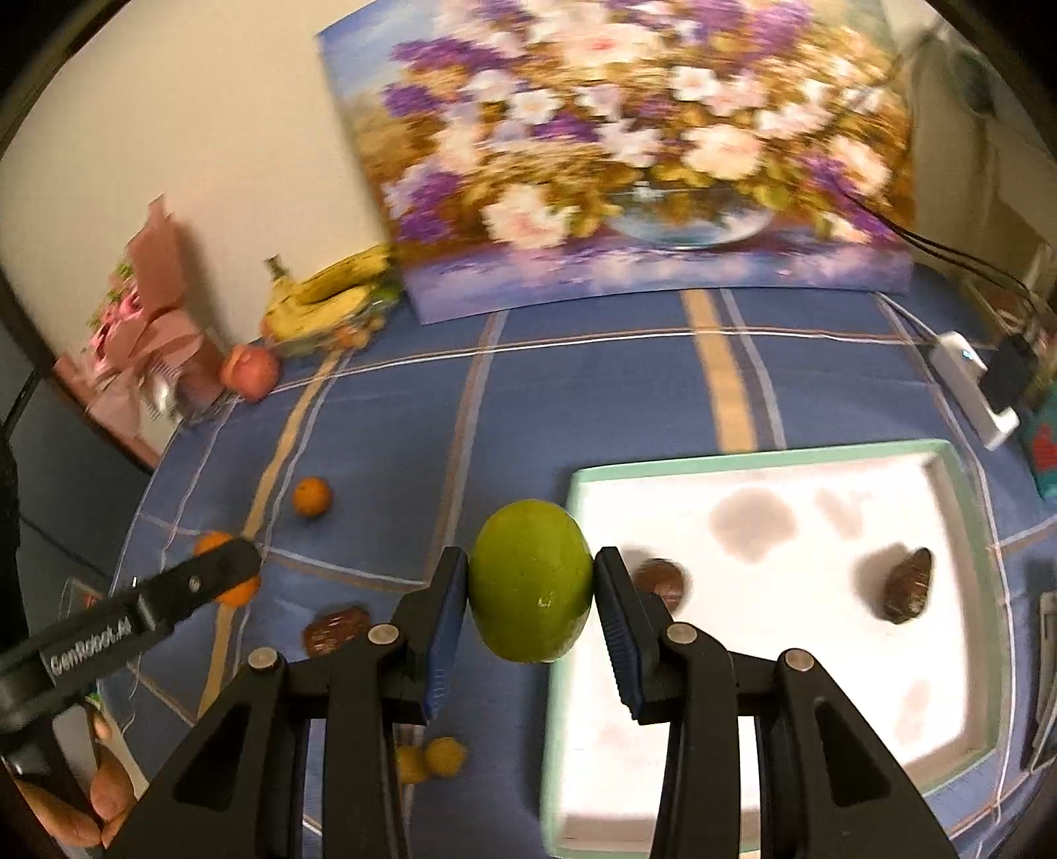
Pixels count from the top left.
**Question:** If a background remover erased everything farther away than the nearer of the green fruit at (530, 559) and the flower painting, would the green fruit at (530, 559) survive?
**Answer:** yes

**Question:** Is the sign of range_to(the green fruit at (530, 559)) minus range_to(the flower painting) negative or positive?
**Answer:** negative

